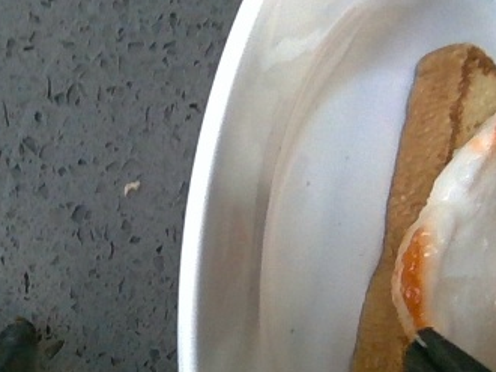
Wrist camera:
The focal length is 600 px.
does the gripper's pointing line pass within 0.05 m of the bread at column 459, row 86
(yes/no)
No
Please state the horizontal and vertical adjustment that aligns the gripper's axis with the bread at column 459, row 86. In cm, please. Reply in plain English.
The sideways and vertical offset from the gripper's axis to the bread at column 459, row 86 is 6.6 cm to the right and 2.3 cm up.
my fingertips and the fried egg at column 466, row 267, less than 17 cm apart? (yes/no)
Yes
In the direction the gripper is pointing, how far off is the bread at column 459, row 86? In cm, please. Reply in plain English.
For the fingertips to be even with the bread at column 459, row 86, the arm must advance 6.8 cm.
